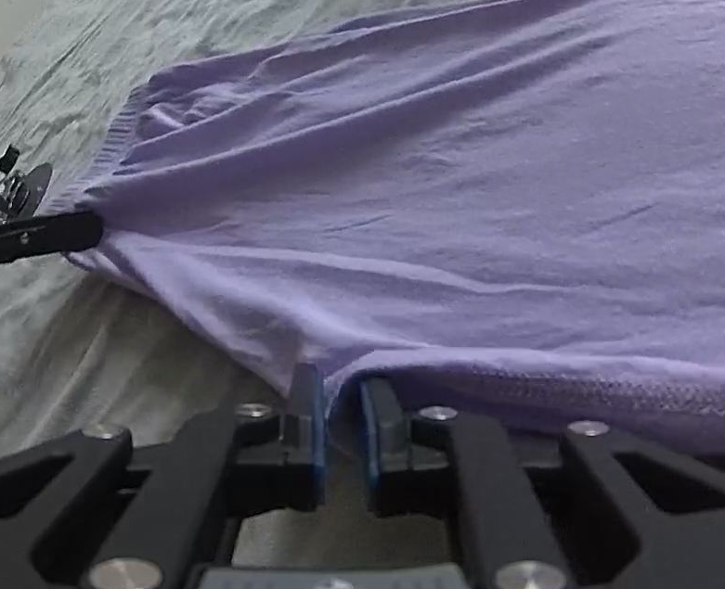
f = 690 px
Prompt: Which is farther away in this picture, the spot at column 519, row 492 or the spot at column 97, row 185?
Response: It would be the spot at column 97, row 185.

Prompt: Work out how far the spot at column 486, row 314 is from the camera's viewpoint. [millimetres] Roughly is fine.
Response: It's roughly 165 mm from the lens.

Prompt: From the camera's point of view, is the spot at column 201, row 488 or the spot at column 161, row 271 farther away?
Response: The spot at column 161, row 271, by depth.

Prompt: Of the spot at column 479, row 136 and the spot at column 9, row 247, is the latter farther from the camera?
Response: yes

